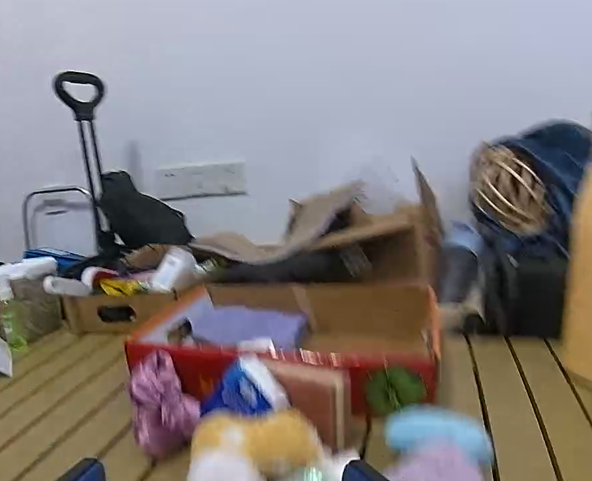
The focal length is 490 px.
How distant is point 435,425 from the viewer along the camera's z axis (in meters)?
0.351

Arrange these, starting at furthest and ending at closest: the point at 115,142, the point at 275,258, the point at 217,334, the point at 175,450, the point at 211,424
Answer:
the point at 115,142 > the point at 275,258 > the point at 217,334 > the point at 175,450 > the point at 211,424

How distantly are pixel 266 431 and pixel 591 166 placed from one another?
1.562ft

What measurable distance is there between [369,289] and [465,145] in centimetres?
66.1

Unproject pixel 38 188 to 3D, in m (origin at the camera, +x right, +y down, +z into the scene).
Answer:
(-0.806, -0.200, 1.422)

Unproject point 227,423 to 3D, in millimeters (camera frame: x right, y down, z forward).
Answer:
(-52, 141, 361)

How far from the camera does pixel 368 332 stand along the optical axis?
2.183 ft

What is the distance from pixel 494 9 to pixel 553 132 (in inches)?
14.25

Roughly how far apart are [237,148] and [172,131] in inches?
7.59

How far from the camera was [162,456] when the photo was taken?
0.390 metres

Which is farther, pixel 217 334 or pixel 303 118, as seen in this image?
pixel 303 118

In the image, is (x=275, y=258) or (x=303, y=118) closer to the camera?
(x=275, y=258)

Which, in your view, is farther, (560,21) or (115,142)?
(115,142)

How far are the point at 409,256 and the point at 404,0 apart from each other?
27.68 inches

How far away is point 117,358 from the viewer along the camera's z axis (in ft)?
2.111

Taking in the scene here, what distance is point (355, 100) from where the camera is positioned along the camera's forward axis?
119.3cm

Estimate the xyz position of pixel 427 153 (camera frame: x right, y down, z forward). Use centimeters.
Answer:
(32.3, -22.3, 117.6)

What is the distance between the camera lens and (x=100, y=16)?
1.281 metres

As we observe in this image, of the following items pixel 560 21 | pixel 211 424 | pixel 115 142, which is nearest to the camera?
pixel 211 424

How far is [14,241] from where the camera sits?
1.479 m

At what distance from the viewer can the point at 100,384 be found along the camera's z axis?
21.98 inches

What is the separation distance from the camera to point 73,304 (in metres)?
0.746

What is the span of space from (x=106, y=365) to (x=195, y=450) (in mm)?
326
